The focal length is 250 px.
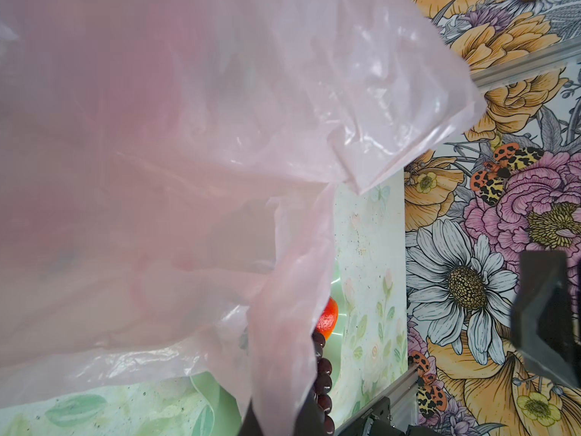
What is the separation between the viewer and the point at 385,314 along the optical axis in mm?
615

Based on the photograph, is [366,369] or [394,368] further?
[394,368]

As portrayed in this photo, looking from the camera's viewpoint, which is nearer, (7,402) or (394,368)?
(7,402)

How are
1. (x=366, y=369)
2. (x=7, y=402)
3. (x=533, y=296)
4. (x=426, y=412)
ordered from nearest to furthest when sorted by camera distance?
1. (x=533, y=296)
2. (x=7, y=402)
3. (x=366, y=369)
4. (x=426, y=412)

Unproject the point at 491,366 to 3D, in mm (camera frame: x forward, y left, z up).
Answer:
(651, -489, -338)

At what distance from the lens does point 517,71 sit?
65.2cm

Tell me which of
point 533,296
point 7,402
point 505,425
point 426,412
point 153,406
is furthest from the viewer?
point 426,412

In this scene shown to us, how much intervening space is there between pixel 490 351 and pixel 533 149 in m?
0.474

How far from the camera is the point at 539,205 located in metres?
0.620

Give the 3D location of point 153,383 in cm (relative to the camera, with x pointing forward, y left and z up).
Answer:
(23.5, 12.7, -14.1)

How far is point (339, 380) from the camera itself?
0.460 metres

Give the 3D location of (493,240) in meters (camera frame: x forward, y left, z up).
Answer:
(0.671, -0.516, -0.053)

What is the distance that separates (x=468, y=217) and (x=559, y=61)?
38.4 centimetres

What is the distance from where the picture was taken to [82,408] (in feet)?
0.650

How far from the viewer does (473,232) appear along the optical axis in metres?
0.700

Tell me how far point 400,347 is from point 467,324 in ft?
0.616

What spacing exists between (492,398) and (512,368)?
8.7 cm

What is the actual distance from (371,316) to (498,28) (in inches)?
25.46

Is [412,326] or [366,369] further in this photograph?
[412,326]

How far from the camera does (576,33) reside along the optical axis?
57.1 cm

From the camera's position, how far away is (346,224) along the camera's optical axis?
0.507 m

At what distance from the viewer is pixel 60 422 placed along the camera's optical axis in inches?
7.42

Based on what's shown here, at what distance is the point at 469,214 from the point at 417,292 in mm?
251
